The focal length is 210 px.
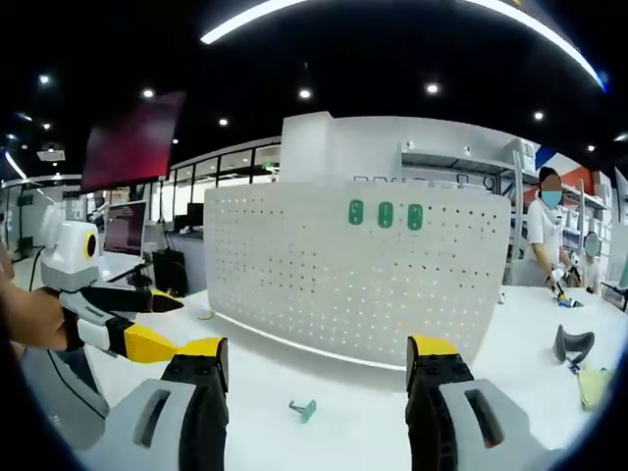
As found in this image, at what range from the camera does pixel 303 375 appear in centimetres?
34.8

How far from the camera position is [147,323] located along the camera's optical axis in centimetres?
41.1

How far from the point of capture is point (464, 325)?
29.9cm

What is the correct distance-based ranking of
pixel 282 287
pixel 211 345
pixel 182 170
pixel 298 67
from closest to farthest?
1. pixel 211 345
2. pixel 282 287
3. pixel 298 67
4. pixel 182 170

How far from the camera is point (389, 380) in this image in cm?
32.7

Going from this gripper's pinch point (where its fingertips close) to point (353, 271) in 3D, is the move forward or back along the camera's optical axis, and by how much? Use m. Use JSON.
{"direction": "forward", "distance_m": 0.247}

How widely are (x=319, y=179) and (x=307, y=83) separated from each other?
1.553 meters

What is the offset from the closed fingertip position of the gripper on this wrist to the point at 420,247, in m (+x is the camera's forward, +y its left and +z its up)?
(0.196, -0.164, 0.047)

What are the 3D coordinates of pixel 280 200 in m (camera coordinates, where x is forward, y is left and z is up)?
(0.417, 0.077, 0.087)

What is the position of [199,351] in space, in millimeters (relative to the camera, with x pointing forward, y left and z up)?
(82, 60, -55)

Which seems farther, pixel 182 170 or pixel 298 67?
pixel 182 170

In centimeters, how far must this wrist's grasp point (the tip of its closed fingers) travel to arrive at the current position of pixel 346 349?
32.5

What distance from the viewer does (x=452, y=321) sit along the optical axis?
0.309m

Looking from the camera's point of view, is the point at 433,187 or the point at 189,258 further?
the point at 189,258

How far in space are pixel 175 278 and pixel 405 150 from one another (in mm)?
3063

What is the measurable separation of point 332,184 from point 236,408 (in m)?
0.430

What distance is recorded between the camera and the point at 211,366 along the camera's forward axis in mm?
72

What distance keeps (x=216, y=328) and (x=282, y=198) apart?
38.3cm

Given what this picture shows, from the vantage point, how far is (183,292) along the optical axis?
221.5cm

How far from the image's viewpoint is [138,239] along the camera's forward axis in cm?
58.8

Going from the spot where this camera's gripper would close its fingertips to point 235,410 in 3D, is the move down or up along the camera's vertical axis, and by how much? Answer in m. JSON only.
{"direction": "down", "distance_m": 0.217}

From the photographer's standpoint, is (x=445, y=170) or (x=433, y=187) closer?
(x=433, y=187)

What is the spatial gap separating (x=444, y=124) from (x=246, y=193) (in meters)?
3.032

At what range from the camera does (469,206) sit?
0.280 meters

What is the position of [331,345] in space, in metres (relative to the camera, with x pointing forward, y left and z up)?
(0.411, -0.030, -0.224)

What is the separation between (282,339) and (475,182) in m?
2.928

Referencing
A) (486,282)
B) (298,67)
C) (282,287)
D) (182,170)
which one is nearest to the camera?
(486,282)
